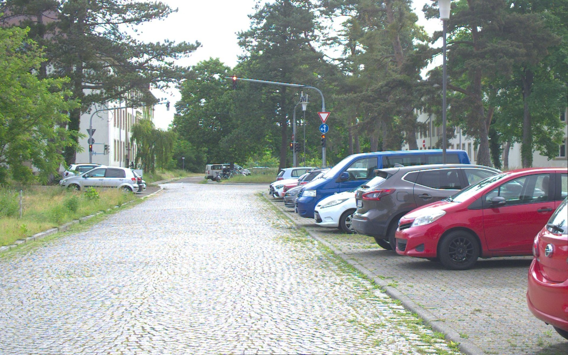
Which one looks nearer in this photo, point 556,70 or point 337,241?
point 337,241

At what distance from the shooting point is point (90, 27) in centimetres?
6829

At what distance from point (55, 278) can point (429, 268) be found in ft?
18.6

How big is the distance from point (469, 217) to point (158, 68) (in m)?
59.3

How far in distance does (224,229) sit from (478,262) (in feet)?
33.4

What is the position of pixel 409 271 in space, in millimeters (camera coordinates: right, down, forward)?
(1917, 1457, 15271)

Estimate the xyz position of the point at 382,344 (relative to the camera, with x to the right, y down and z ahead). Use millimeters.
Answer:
(887, 1492, 8914)

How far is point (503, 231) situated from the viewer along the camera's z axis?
14966 mm

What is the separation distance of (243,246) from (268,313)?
861cm

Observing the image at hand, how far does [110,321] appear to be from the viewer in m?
9.85

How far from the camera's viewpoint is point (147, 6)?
7162cm

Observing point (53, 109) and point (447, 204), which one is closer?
point (447, 204)

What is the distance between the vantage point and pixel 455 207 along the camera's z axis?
15136 millimetres

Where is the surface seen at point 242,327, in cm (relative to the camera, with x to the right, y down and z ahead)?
(-36, 141, 939)

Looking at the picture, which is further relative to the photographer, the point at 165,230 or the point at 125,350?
the point at 165,230

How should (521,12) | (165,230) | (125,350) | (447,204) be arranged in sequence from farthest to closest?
(521,12) > (165,230) > (447,204) > (125,350)

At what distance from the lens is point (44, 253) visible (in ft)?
59.0

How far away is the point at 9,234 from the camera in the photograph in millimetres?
20235

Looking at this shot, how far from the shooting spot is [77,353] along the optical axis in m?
8.31

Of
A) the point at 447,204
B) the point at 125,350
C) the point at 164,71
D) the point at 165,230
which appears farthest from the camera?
the point at 164,71

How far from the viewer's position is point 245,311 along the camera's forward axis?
10.5 meters

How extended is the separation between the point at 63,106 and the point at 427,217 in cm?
3416

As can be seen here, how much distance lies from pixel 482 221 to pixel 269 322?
5990mm
